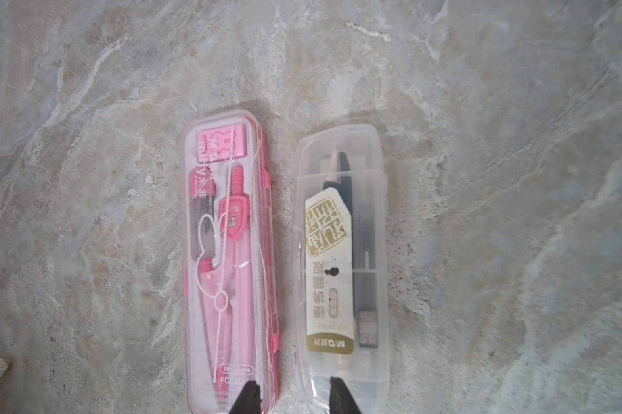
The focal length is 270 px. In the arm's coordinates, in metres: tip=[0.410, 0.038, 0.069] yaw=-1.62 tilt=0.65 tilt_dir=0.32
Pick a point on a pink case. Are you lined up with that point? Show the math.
Pink case: at (228, 223)
Going straight down, the gripper lands at: (315, 355)
Gap right in the image ≈ -0.049 m
Gap up in the image ≈ 0.064 m
Image right, in the arm's axes = (cos(yaw), sin(yaw)) = (cos(-1.62), sin(-1.62)) = (-0.049, -0.999)
Image up, in the arm's axes = (-sin(yaw), cos(yaw)) = (0.999, -0.049)
Move = gap right * image right + gap up * image up = -0.049 * (-0.049, -0.999) + 0.064 * (0.999, -0.049) = (0.066, 0.046) m
New position = tip + move = (0.410, 0.038) + (0.066, 0.046) = (0.476, 0.084) m
Distance to move = sqrt(0.066^2 + 0.046^2) = 0.080 m
Lined up (within 0.02 m)? 0.080 >= 0.02, so no
